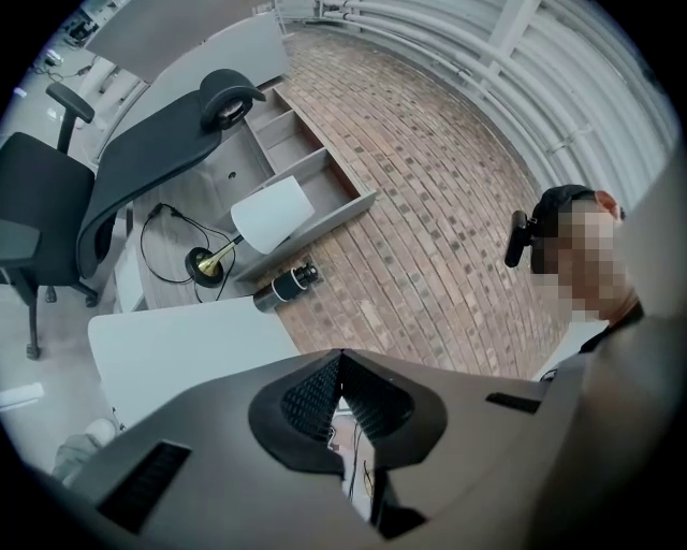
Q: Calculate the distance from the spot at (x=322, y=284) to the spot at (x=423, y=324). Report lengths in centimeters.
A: About 44.9 cm.
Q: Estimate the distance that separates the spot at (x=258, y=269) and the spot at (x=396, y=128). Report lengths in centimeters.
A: About 96.2 cm.
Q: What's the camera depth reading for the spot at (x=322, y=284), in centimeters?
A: About 64.8 cm.
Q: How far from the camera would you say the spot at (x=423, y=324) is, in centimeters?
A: About 61.2 cm.
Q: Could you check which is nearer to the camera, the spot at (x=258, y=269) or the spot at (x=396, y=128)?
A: The spot at (x=258, y=269).
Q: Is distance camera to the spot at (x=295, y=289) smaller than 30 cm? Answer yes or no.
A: No.
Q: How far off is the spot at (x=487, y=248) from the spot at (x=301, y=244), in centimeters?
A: About 83.4 cm.
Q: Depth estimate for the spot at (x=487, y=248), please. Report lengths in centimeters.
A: About 60.6 cm.
